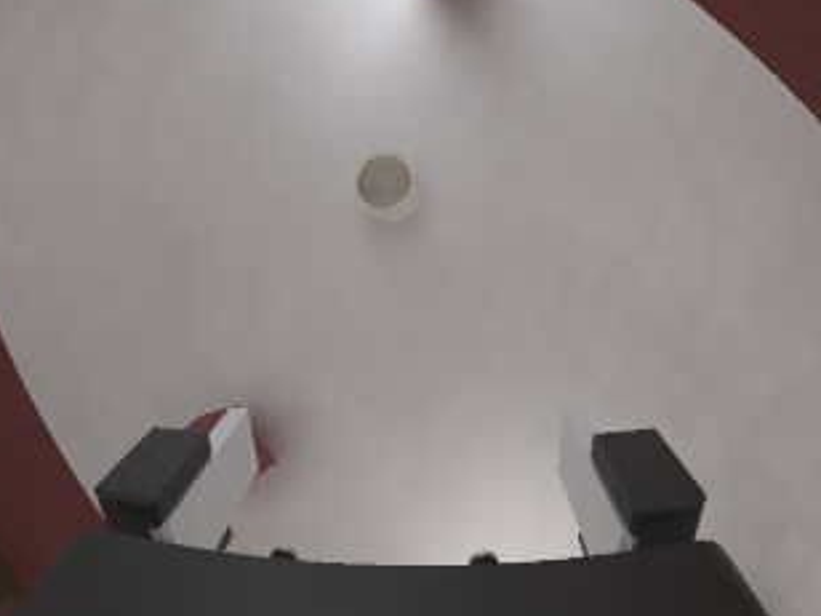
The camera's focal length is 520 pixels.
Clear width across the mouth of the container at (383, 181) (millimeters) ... 39
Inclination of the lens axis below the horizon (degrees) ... 78
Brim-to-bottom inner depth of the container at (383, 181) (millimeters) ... 20
